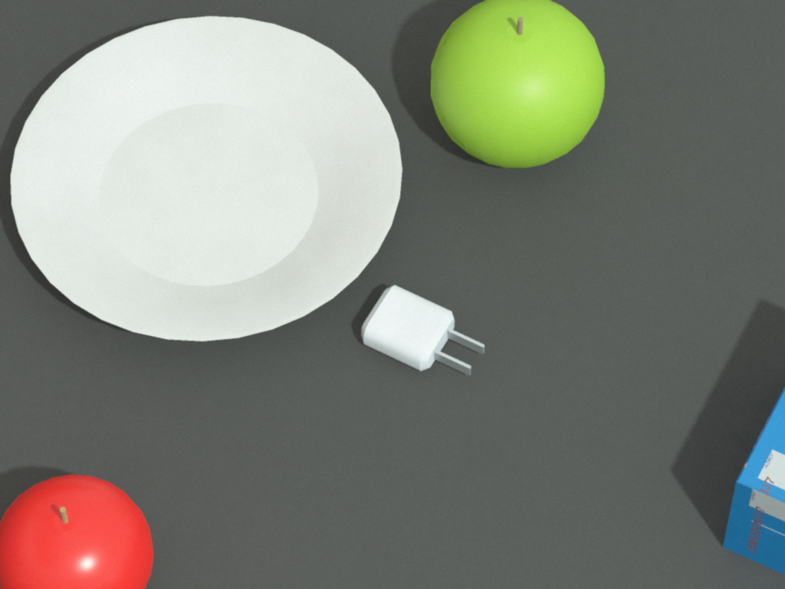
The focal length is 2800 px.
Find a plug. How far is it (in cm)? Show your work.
Pixel: (414, 330)
Edge pixels: (410, 365), (439, 305)
Size in pixels = sqrt((439 - 410)**2 + (365 - 305)**2) = 67 px
True size ~ 3.1 cm
Distance = focal length * true size / size in pixels = 2800 * 3.1 / 67 = 129.6 cm
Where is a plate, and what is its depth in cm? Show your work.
Pixel: (206, 178)
Edge pixels: (11, 196), (400, 160)
Size in pixels = sqrt((400 - 11)**2 + (196 - 160)**2) = 391 px
True size ~ 18.2 cm
Distance = focal length * true size / size in pixels = 2800 * 18.2 / 391 = 130.3 cm
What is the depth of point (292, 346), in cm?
128.2
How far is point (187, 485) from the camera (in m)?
1.24
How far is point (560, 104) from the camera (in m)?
1.28
